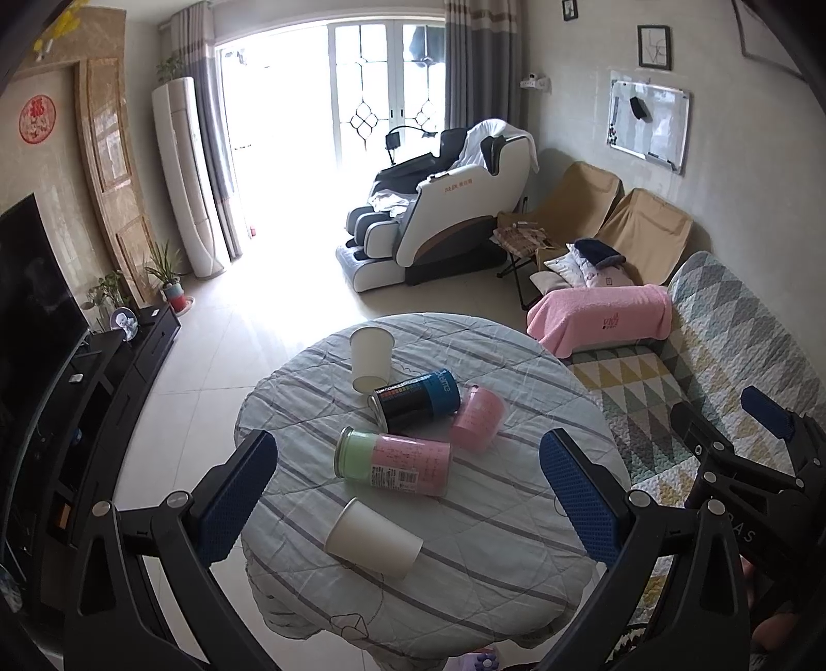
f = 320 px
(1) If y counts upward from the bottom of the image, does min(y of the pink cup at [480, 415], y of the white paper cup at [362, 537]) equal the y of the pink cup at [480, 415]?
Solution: No.
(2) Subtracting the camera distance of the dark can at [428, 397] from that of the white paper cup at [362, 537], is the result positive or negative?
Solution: Negative.
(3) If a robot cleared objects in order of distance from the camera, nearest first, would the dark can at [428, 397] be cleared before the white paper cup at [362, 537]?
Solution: No.
